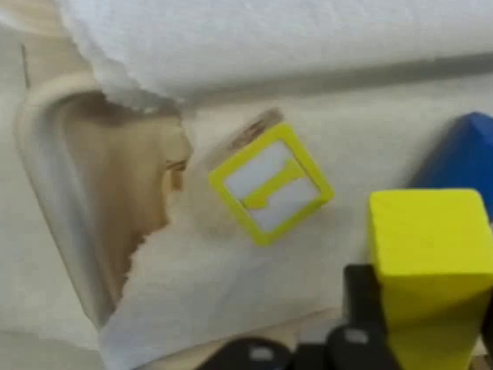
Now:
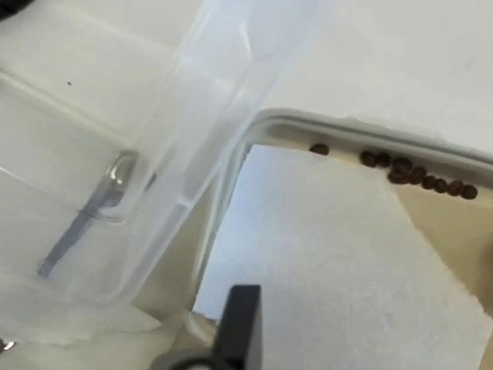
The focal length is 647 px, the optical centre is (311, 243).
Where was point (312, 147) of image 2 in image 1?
out of view
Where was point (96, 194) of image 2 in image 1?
out of view
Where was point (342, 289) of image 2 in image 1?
out of view
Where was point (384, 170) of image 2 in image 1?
out of view
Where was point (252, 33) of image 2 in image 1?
out of view
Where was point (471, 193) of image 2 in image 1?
out of view
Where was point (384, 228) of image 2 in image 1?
out of view
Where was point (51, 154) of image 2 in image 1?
out of view
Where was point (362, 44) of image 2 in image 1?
out of view
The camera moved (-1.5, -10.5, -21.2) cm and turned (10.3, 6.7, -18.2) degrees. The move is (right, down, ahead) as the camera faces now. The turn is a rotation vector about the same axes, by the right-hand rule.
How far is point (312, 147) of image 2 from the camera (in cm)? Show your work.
In image 1: out of view, so can't triangulate
Depth ≈ 35.7 cm
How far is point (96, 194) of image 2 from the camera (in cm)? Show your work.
In image 1: out of view, so can't triangulate
Depth ≈ 36.5 cm
